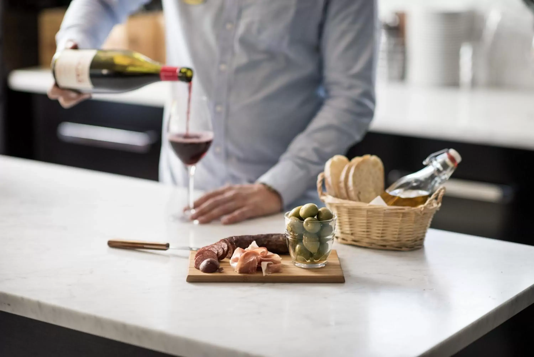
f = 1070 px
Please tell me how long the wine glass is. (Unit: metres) 0.24 m
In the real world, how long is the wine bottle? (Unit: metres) 0.28 m
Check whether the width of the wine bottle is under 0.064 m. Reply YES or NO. NO
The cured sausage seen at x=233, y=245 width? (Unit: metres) 0.03 m
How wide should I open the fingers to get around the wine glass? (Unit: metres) 0.08 m
